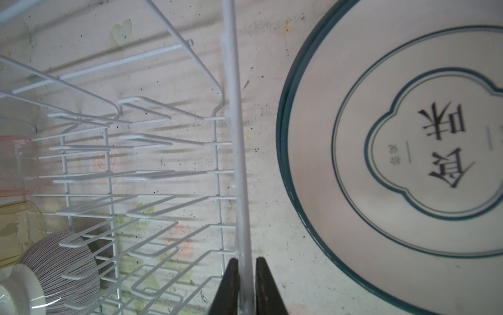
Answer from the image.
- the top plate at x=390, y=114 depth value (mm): 120
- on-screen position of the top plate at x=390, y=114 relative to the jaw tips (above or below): above
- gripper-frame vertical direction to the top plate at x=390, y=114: up
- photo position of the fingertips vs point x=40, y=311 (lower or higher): higher
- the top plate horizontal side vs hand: right
